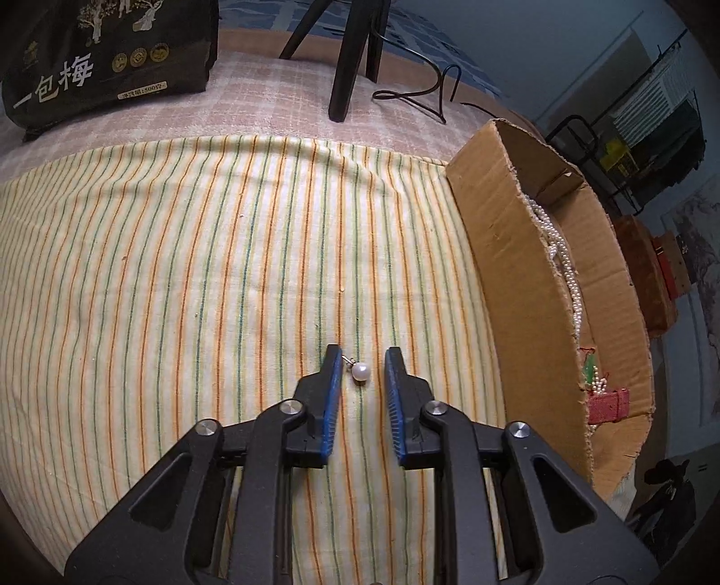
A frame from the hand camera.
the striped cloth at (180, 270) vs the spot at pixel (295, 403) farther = striped cloth at (180, 270)
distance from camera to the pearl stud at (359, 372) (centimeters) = 11.8
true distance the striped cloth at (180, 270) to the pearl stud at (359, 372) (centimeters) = 9.4
